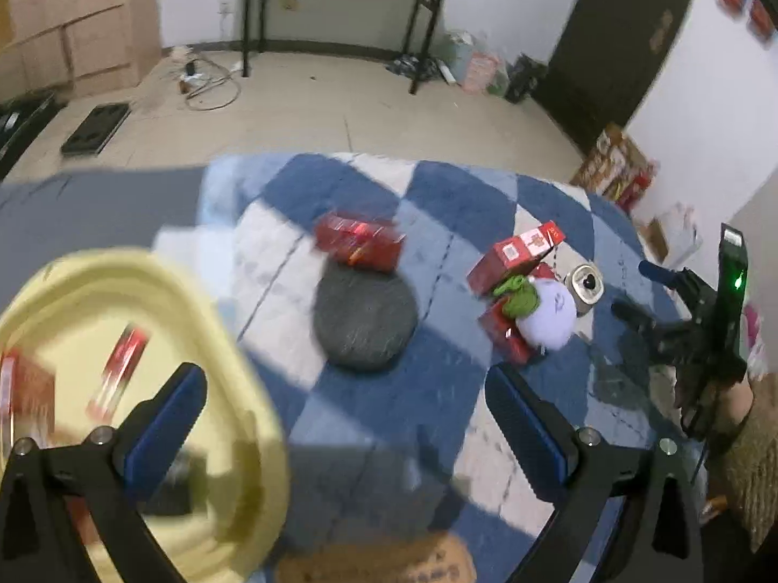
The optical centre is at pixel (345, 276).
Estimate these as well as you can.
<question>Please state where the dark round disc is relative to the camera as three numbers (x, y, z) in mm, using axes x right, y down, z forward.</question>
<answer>8, 29, 189</answer>
